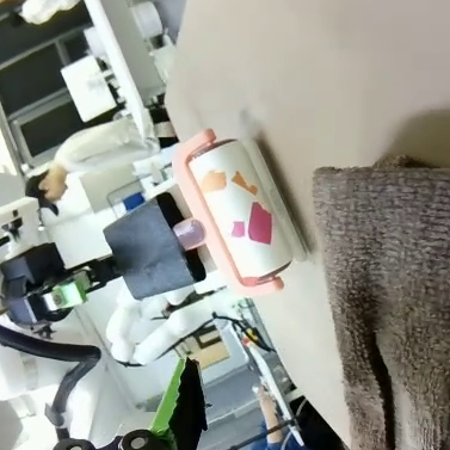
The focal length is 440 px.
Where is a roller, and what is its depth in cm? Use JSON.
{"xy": [232, 196], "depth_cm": 31.3}
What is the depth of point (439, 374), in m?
0.110
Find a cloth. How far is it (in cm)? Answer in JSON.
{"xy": [438, 256], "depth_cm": 10.6}
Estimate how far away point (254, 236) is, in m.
0.317
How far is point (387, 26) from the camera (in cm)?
13.3
